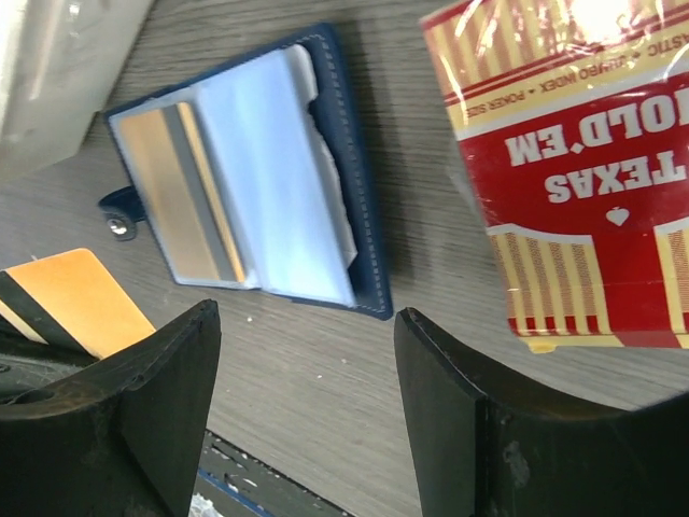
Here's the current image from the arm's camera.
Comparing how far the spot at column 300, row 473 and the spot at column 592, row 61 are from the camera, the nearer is the spot at column 592, row 61.
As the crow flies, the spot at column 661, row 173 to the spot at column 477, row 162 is 41 millimetres.
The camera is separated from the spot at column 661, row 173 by 107 millimetres.
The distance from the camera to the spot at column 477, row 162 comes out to 127 millimetres.
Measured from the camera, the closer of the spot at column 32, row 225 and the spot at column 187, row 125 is the spot at column 187, row 125.
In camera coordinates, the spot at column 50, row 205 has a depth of 334 millimetres.
